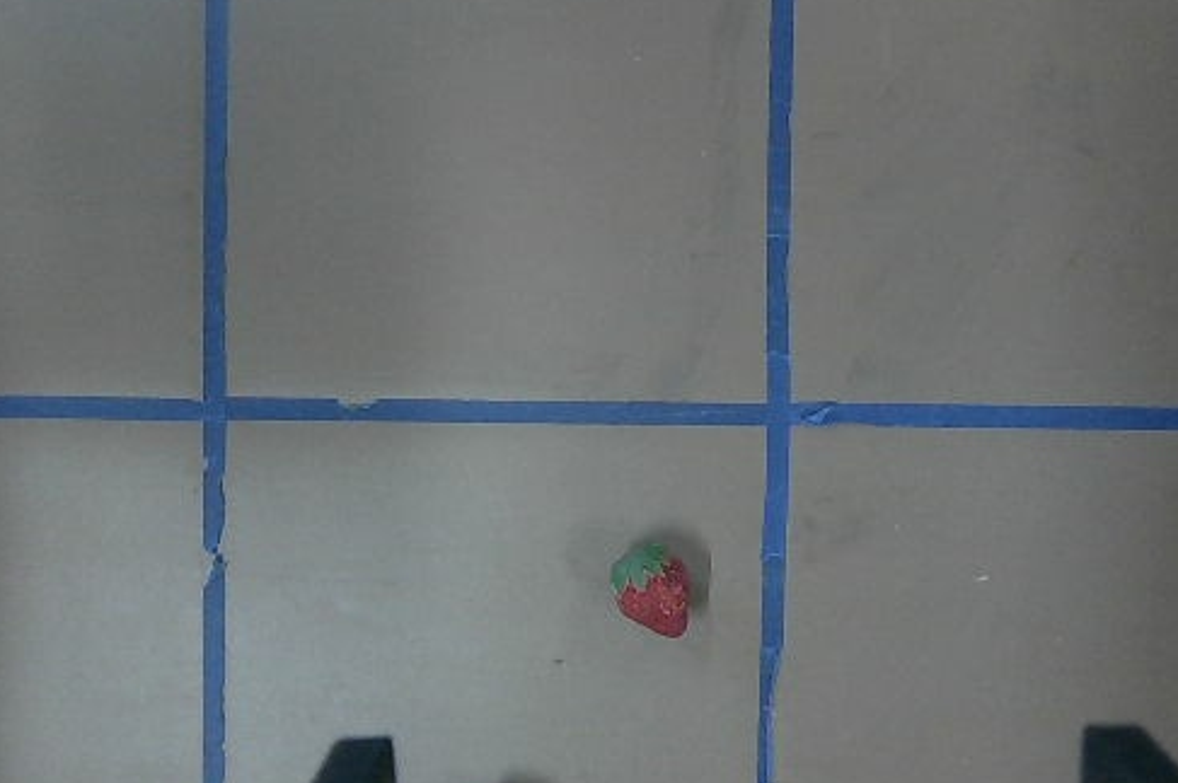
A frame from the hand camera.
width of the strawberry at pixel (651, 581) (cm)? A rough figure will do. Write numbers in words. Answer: Three centimetres
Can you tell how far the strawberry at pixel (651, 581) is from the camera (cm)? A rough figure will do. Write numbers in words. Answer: Forty-five centimetres
